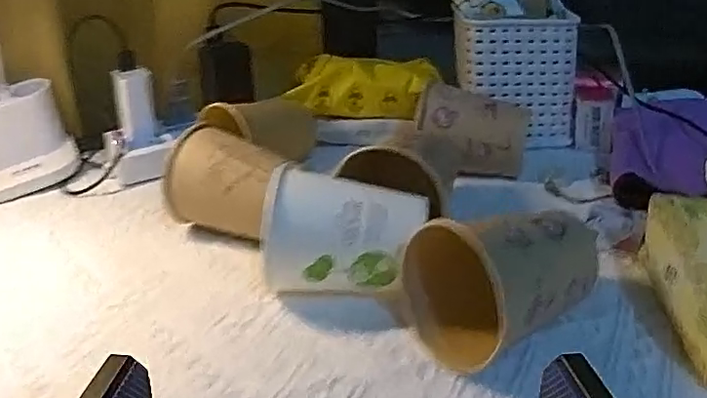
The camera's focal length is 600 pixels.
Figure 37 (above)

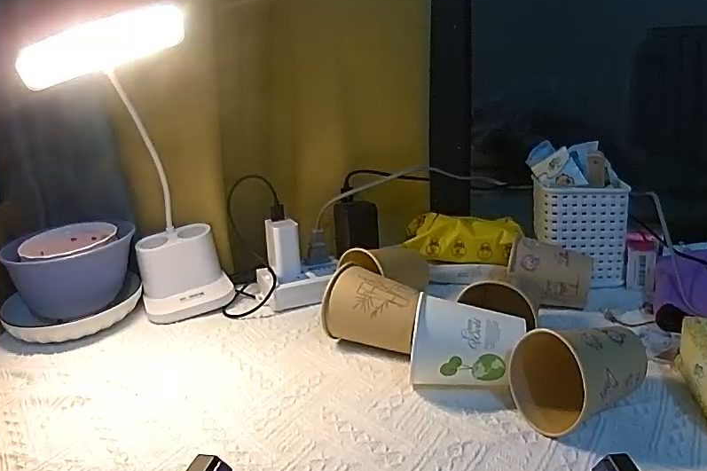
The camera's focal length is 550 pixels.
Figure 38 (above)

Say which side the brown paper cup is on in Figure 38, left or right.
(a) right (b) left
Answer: (a) right
